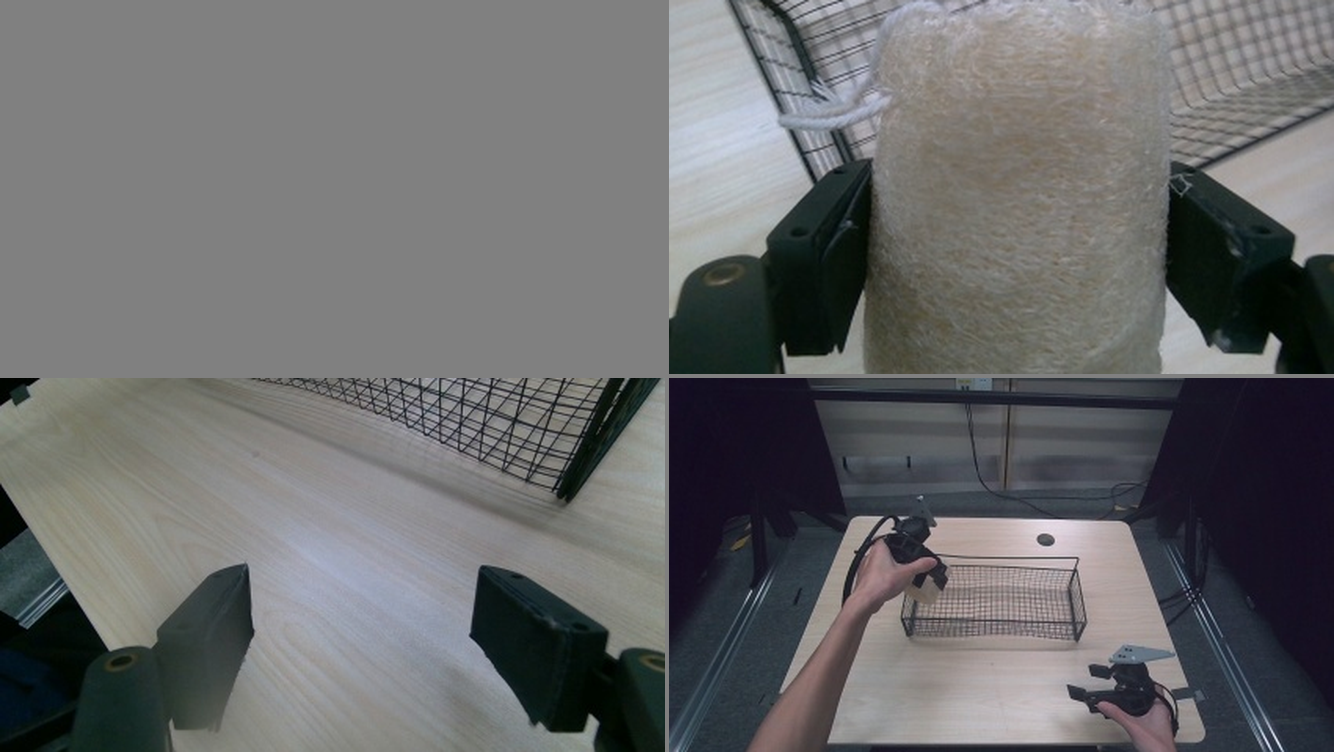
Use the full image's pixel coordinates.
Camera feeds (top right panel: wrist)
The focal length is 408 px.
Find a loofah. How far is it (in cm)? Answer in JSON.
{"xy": [1020, 188], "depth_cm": 7.0}
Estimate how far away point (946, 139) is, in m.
0.072
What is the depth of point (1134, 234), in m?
0.073
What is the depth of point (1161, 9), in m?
0.263
